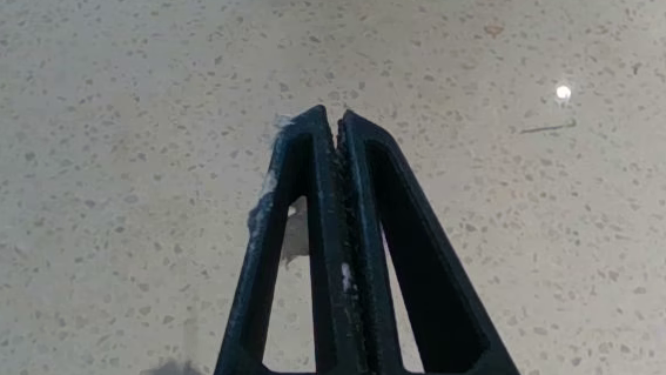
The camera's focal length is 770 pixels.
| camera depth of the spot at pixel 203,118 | 336 millimetres. |
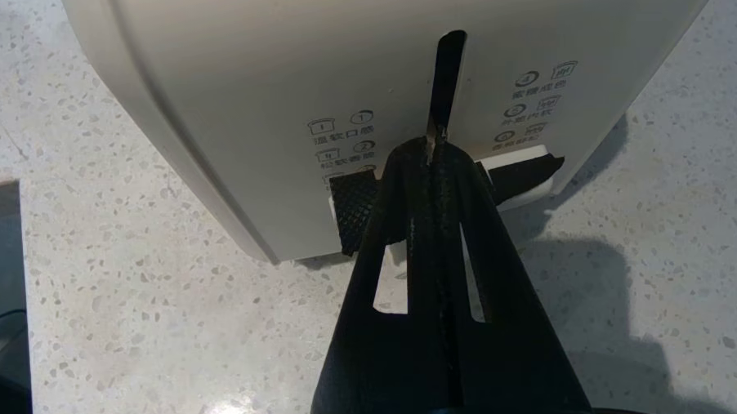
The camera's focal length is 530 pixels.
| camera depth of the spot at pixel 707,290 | 228 millimetres. |
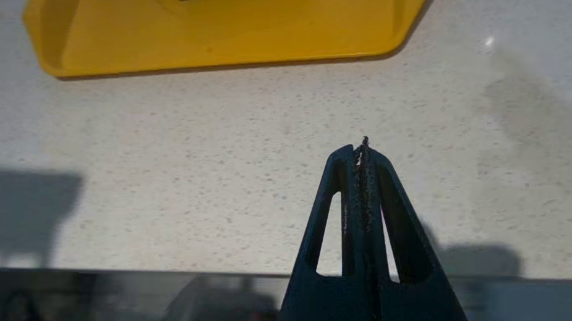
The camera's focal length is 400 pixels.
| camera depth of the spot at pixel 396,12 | 363 millimetres. |
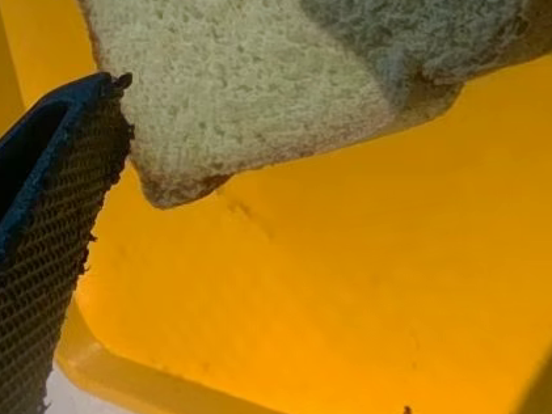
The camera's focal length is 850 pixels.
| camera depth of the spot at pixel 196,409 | 278 millimetres. |
